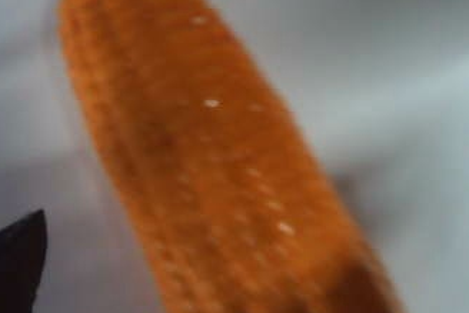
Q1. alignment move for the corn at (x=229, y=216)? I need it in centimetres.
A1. left by 0.7, then up by 0.7

